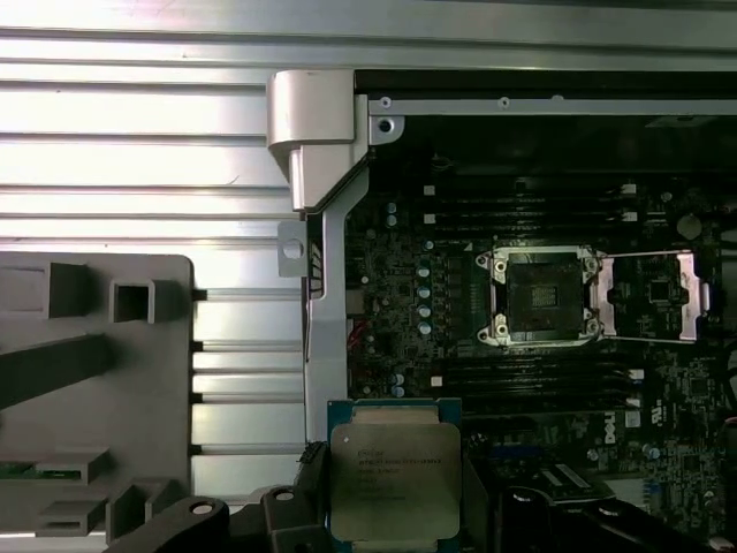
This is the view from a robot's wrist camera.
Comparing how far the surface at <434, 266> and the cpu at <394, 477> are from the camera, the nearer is the cpu at <394, 477>.
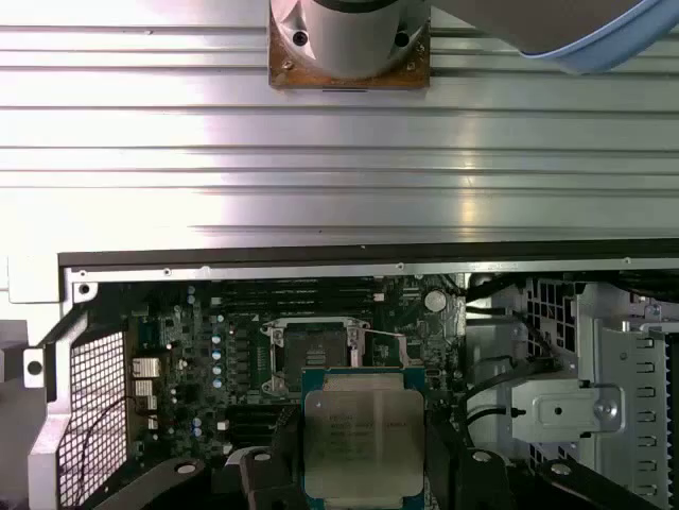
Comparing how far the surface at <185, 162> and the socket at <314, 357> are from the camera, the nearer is the surface at <185, 162>.
